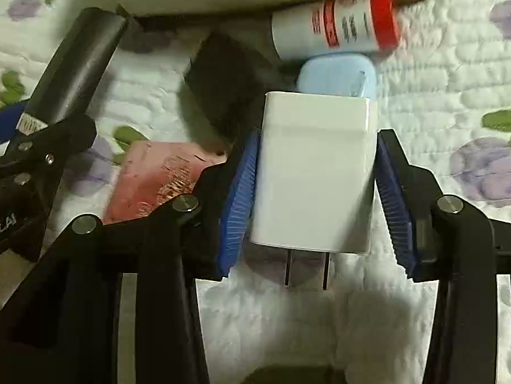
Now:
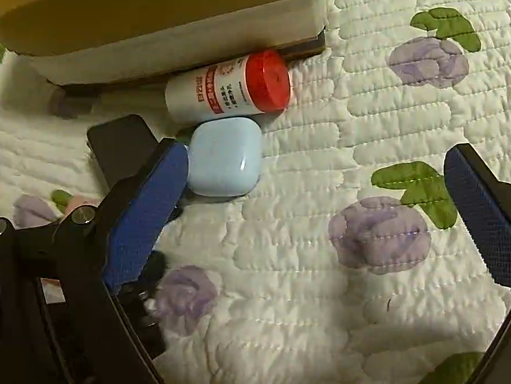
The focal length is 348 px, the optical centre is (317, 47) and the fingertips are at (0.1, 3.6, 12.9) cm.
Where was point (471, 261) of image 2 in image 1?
out of view
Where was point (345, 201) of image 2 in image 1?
[461, 141]
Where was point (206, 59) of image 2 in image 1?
out of view
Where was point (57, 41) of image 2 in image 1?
out of view
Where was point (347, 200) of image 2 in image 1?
[463, 140]
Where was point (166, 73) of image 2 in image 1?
[267, 7]
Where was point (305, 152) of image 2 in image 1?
[416, 94]
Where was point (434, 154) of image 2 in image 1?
out of view
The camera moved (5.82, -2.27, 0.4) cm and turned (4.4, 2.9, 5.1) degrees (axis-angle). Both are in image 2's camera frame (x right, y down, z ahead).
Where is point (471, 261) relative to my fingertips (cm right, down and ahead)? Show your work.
Same point in image 1: out of view, so can't triangulate
Depth: about 12.6 cm
Right of the camera: about 7.1 cm
Down from the camera: about 9.8 cm
Offset = (right, down, depth) - fingertips = (7.1, 9.8, 12.6) - (0.1, 3.6, 12.9) = (7.0, 6.2, -0.3) cm
Is that point where the fingertips would close? no
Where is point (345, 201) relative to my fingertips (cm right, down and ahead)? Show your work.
Same point in image 1: (461, 141)
Lens distortion: too large to triangulate
Depth: about 16.5 cm
Right of the camera: about 1.4 cm
Down from the camera: about 7.9 cm
Offset = (right, down, depth) - fingertips = (1.4, 7.9, 16.5) - (0.1, 3.6, 12.9) = (1.3, 4.3, 3.6) cm
Is that point where the fingertips would close? no
